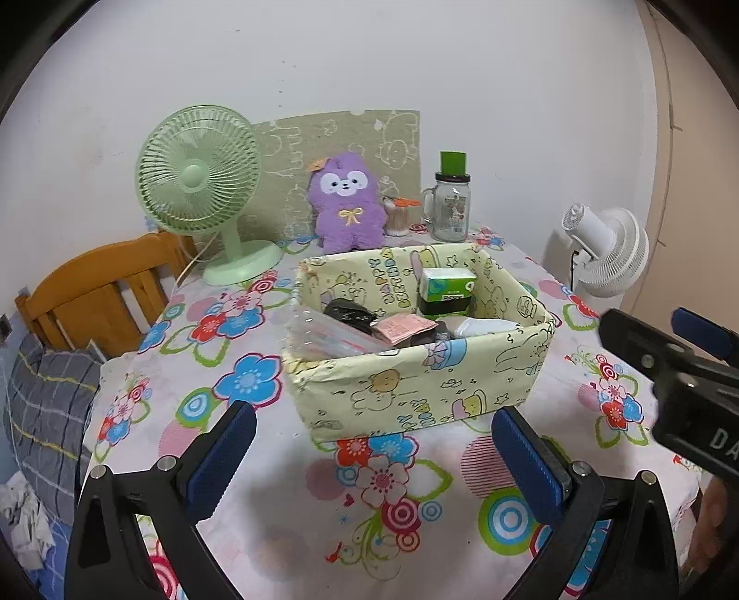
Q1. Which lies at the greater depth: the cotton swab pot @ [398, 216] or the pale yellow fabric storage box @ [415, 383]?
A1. The cotton swab pot is farther.

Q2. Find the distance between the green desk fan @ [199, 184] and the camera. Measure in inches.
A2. 12.7 in.

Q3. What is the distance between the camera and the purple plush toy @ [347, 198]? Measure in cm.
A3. That's 49.5 cm.

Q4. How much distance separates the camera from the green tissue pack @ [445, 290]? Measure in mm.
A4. I'd estimate 279 mm.

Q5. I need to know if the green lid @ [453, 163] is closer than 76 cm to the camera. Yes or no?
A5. Yes

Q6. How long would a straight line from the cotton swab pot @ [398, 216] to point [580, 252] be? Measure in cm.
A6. 52.9 cm or so.

